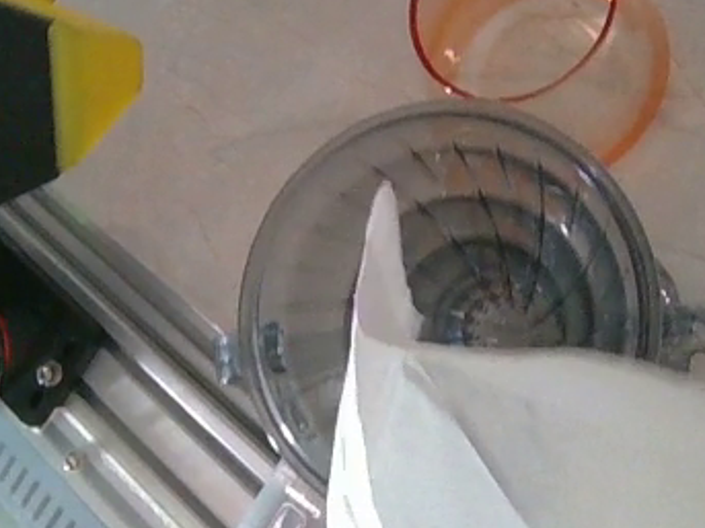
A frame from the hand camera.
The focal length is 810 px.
Give me the depth of point (x=276, y=508). Give it in centimeters. Reply in plain English.
Looks like 37.1 cm.
Point (x=317, y=101) is how far from the camera? Give it in centimeters. Reply in plain English.
I'd say 41.2 cm.
Please give distance of point (x=3, y=29) from point (x=276, y=508). Give it in centimeters. Reply in plain English.
The distance is about 26.1 cm.
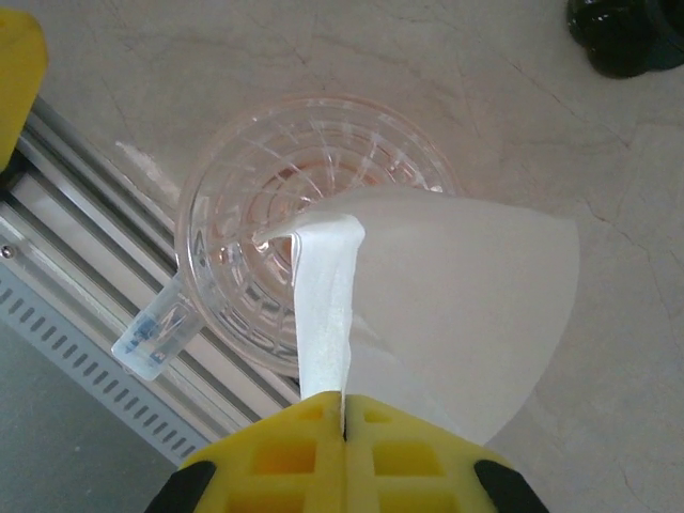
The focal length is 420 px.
Give me the depth of point (x=343, y=437). Give it in centimeters. Reply in plain English.
Looks like 7.0 cm.
Point (x=607, y=315) is how far from the camera? Give it in centimeters. Reply in plain English.
I'd say 33.3 cm.
Please give distance of point (x=181, y=454) from point (x=661, y=60). Give it in centimeters. Reply in plain English.
The distance is about 47.3 cm.
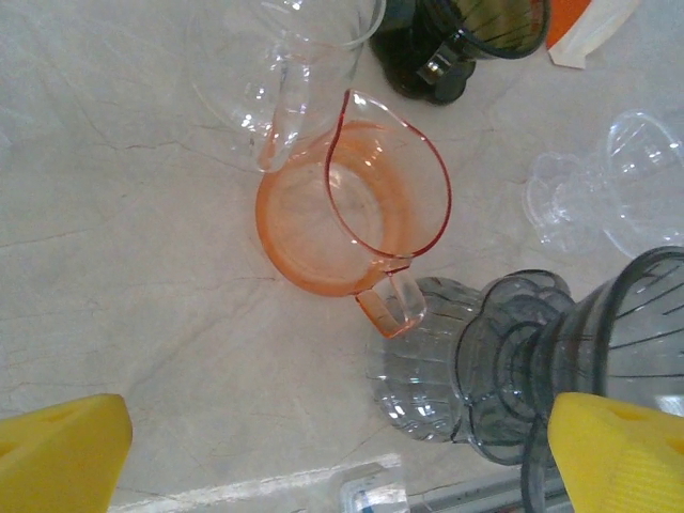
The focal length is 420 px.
Give me the depth of point (x=492, y=57). Give it in centimeters. Reply in plain English.
Looks like 26.6 cm.
Point (x=155, y=381) is how far from the camera? Give it in centimeters. Reply in plain English.
I'd say 23.2 cm.
Please give distance of point (x=609, y=407) from point (x=155, y=381). Give it in centimeters. Reply in plain English.
The distance is about 22.0 cm.
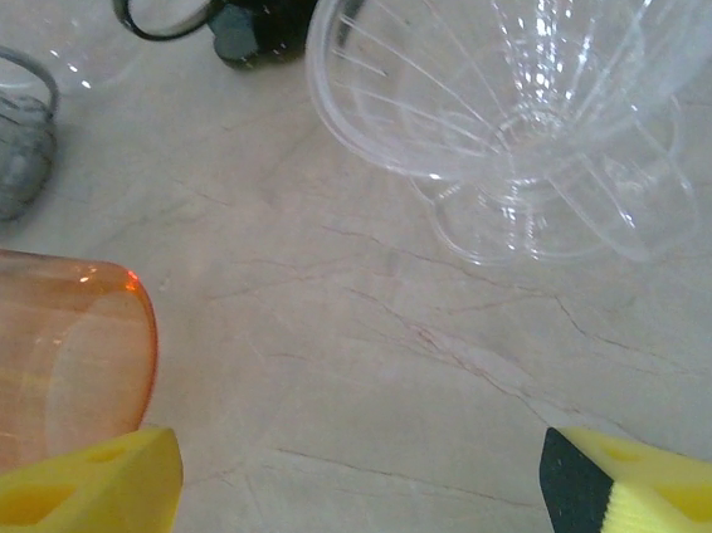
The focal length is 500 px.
Give me the depth of point (x=336, y=396). Give it in centimeters. Reply in plain English.
Looks like 19.6 cm.
Point (x=204, y=287) is how far from the camera? Give it in centimeters. Reply in plain English.
I'd say 24.6 cm.
Please give distance of point (x=137, y=381) from point (x=384, y=431). Give it in centimeters. Reply in plain English.
The distance is about 13.1 cm.
